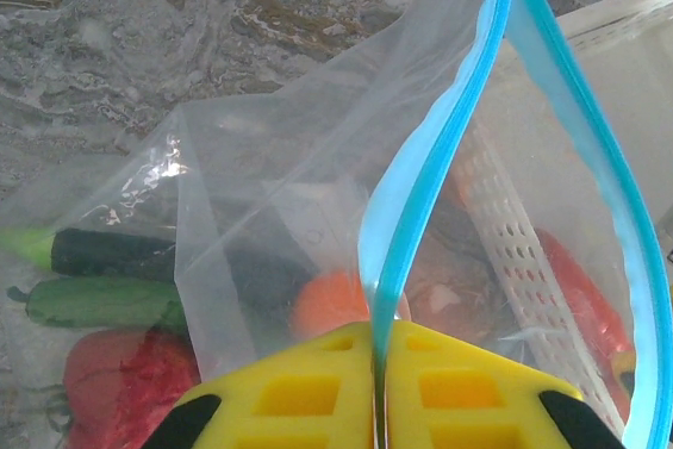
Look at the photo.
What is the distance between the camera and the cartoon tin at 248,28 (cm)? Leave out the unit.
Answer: Not in the image
Do you have the zip-top bag in sight?
Answer: Yes
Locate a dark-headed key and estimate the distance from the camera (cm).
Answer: Not in the image
Give a pixel on a dark vegetable, and its distance along the optical axis in cm.
Answer: 120,254, 27 cm
Locate a red fruit with one point.
Answer: 112,384
What width must the gripper clear to close on the green cucumber (cm)? Leave out the unit.
Answer: 3
